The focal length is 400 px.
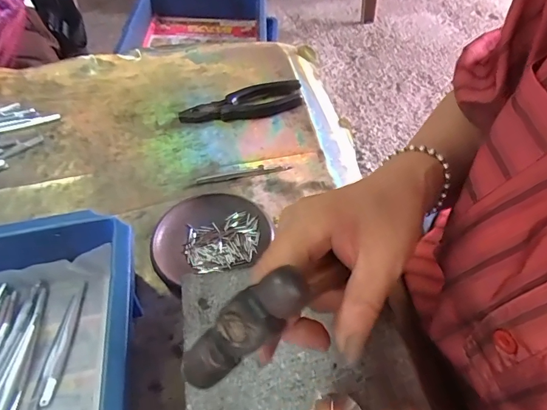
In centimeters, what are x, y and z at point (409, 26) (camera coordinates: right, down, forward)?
(59.6, -78.4, 172.1)

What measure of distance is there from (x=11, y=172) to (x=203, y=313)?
1.120 ft

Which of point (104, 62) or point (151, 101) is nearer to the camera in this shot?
point (151, 101)

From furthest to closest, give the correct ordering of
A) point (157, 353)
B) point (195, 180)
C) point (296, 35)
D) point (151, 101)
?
point (296, 35) → point (151, 101) → point (195, 180) → point (157, 353)

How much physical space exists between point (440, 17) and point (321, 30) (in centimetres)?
54.6

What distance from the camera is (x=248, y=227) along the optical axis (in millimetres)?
402

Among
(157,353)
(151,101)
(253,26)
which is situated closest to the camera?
(157,353)

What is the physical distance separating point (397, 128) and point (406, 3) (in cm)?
88.0

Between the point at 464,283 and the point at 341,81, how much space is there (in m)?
1.388

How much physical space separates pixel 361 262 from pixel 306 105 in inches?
14.59

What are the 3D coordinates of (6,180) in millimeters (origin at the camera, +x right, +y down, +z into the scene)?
(-308, -29, 478)

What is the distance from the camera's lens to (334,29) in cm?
174.3

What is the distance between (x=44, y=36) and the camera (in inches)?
33.74

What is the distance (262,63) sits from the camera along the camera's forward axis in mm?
594

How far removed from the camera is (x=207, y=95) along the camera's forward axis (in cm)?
54.6

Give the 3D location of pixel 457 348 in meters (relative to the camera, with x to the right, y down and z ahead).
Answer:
(0.119, 0.093, 0.252)

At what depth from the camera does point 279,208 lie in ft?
1.403

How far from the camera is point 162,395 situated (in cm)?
31.2

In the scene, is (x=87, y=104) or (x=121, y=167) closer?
(x=121, y=167)

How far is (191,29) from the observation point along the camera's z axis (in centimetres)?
102.1

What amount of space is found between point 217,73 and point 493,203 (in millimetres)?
463

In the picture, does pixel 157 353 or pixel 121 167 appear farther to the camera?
pixel 121 167

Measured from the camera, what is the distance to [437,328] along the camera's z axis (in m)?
0.266
